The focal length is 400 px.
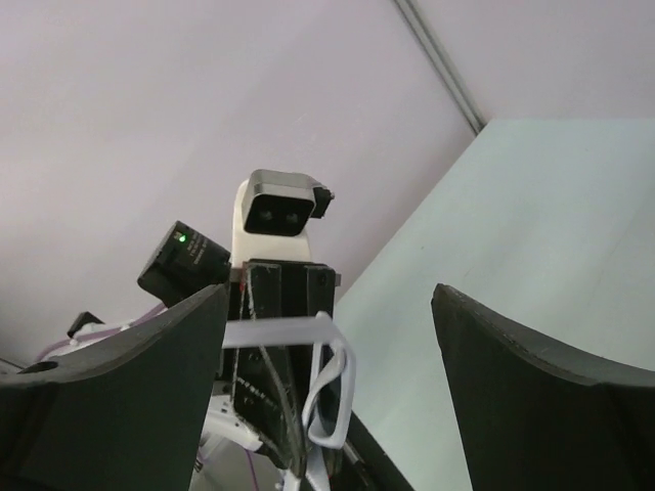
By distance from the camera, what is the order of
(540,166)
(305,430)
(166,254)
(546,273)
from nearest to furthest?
(305,430)
(166,254)
(546,273)
(540,166)

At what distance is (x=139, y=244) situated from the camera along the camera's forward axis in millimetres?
755

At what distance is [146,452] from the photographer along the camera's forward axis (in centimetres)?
8.6

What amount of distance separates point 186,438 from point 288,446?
113 millimetres

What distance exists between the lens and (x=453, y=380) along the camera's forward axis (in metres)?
0.125

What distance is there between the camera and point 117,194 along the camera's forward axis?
28.26 inches

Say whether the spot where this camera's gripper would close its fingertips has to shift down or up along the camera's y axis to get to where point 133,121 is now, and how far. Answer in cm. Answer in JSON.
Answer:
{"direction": "up", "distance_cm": 24.0}

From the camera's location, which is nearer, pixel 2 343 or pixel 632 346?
pixel 632 346

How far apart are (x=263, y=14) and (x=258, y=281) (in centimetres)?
67.5

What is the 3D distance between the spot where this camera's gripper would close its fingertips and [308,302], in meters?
0.117

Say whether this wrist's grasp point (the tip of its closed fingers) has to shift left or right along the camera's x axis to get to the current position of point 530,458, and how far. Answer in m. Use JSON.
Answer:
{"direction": "right", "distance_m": 0.040}

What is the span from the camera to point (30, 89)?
0.628 metres

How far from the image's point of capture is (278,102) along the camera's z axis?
79.3 centimetres

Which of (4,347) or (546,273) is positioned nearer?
(546,273)

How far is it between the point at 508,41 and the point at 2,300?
1022 millimetres

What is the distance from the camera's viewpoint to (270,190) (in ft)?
0.835

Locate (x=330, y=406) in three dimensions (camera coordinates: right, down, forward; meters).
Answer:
(-0.001, 0.083, 0.210)

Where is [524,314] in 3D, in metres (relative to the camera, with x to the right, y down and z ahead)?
(0.286, 0.098, 0.591)

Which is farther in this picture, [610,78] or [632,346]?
[610,78]

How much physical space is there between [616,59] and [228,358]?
73.8 centimetres

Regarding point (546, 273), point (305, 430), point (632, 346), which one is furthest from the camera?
point (546, 273)

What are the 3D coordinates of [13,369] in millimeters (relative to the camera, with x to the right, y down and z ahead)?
(-559, 213, 695)

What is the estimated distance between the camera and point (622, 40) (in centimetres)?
60.1

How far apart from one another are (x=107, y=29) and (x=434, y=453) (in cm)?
82.8

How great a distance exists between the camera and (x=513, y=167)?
80.5 centimetres

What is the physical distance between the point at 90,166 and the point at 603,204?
0.848 meters

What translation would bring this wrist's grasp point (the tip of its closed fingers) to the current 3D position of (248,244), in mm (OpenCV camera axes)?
(-56, -19, 124)
